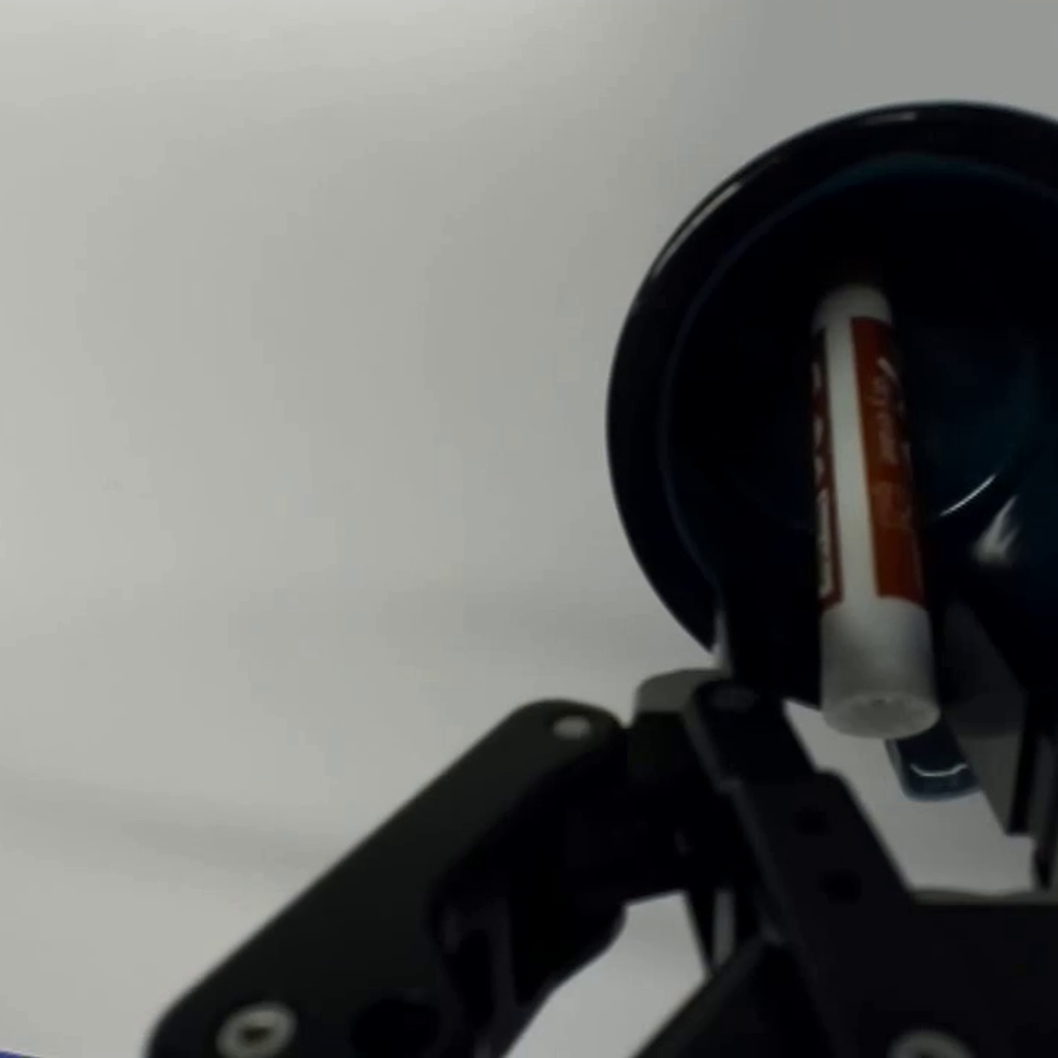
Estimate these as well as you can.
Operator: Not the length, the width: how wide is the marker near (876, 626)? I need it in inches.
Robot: 0.7 in
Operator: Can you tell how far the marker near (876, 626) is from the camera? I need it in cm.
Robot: 17.3 cm
